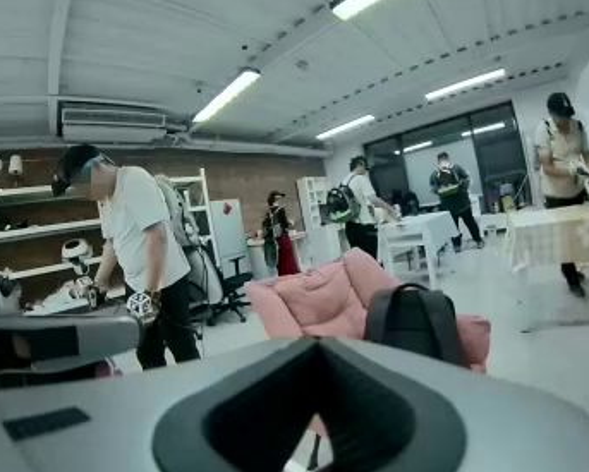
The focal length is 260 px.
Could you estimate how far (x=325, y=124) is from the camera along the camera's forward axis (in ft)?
14.96

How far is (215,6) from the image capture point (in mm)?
1608

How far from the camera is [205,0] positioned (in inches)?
60.10

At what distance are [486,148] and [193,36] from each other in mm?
5019

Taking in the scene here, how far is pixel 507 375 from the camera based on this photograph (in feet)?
3.61

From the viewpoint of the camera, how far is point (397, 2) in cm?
172.3

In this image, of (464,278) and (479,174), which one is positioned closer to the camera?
(464,278)

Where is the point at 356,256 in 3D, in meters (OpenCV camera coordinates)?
(0.294, 0.102, 1.221)

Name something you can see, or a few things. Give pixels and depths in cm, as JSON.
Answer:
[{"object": "backpack", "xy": [416, 325], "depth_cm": 77.6}, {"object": "chair", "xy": [321, 299], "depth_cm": 104.1}]

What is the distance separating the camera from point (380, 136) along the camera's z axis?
16.044 ft

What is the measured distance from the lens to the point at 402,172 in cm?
482.0

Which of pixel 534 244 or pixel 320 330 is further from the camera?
pixel 534 244

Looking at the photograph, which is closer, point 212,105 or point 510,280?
point 510,280

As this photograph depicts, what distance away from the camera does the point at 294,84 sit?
3.25 m

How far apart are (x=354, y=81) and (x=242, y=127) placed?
2.19 metres

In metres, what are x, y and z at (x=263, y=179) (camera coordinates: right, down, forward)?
(-0.620, -1.107, 5.028)

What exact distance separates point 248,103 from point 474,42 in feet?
10.87

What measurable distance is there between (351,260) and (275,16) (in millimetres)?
2199
